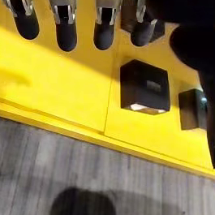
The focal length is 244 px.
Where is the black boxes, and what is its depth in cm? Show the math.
Location: (145, 87)
Endpoints: (145, 62), (145, 112)
Size in pixels = 112 - 62 = 50 px
Real size ≈ 12.7 cm
Depth = focal length × real size / size in pixels = 244 × 12.7 / 50 = 62.0 cm
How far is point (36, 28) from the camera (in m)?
0.172
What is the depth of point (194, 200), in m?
0.869
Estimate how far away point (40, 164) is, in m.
0.602
